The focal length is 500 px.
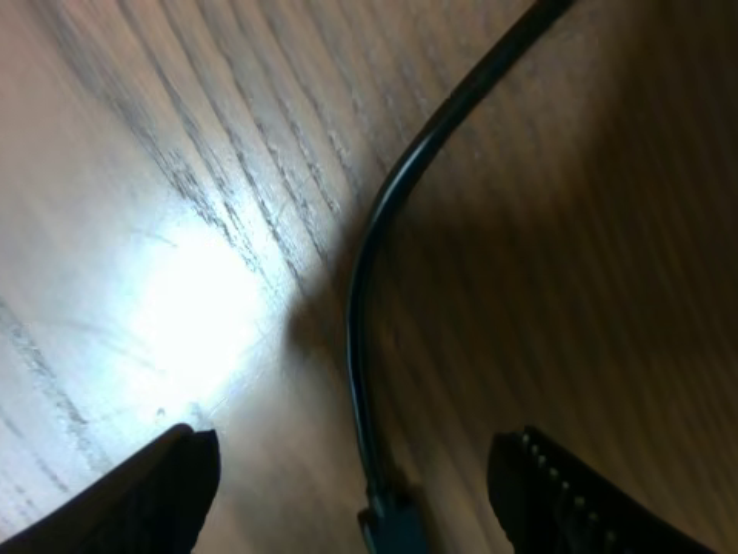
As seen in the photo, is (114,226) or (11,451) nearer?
(114,226)

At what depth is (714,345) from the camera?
11.1cm

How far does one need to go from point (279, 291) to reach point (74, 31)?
0.07 m

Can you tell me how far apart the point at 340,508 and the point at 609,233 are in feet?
0.31

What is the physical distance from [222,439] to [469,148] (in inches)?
3.67

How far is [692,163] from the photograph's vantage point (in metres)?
0.10

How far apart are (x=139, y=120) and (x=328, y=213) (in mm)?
45

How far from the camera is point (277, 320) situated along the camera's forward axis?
0.12m

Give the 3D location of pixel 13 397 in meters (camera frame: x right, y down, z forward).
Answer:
(-0.095, 0.032, 0.129)

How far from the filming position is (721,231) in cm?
10.4

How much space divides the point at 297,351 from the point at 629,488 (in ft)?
0.29

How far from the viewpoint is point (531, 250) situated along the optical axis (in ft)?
0.35

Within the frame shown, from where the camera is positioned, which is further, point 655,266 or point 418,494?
point 418,494

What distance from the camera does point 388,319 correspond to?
115 millimetres

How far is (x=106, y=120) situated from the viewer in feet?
0.35

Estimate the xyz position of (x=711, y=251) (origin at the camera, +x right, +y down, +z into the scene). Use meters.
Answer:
(0.071, -0.005, 0.105)

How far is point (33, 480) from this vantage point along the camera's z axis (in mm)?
136

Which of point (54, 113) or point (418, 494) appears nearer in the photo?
point (54, 113)

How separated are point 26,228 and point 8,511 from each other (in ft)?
0.29

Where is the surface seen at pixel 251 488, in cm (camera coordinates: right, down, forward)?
(-3.1, 5.6, 13.1)

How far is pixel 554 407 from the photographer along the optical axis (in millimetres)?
118
